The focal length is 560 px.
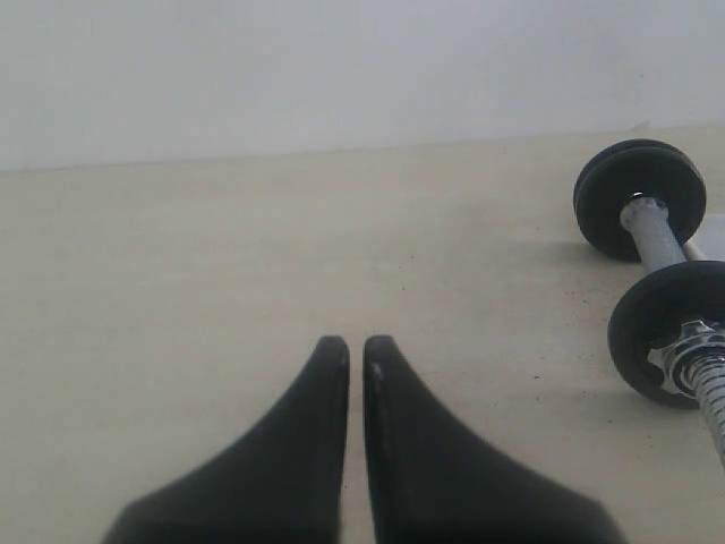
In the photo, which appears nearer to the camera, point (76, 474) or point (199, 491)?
point (199, 491)

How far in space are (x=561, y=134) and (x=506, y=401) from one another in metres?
0.415

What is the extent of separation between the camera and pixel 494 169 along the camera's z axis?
22.40 inches

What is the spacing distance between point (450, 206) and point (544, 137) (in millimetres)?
199

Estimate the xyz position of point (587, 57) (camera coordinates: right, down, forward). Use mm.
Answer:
(237, -198, 587)

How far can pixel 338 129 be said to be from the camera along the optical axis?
2.040ft

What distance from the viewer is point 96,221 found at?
20.31 inches

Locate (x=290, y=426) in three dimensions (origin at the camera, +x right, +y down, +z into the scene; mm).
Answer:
(-10, 27, 83)

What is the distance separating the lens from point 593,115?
62.3cm

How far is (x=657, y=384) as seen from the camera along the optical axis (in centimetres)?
28.3

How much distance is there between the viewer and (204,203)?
536mm

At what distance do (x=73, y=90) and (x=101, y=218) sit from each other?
162mm

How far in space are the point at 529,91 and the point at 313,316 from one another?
0.379m

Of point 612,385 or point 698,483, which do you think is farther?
point 612,385

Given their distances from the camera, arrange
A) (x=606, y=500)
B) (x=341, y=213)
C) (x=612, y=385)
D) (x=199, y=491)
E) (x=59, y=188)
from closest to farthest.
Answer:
(x=199, y=491) < (x=606, y=500) < (x=612, y=385) < (x=341, y=213) < (x=59, y=188)

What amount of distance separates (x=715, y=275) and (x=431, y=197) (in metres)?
0.284

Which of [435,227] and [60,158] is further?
[60,158]

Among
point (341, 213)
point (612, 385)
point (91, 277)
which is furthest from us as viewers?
point (341, 213)

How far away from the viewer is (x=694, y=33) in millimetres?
574

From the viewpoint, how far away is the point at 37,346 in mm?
370

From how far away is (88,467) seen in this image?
0.287 meters

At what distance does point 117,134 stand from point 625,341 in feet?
1.792

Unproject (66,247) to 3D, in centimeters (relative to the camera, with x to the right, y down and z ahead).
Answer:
(-25.0, 0.1, 47.8)
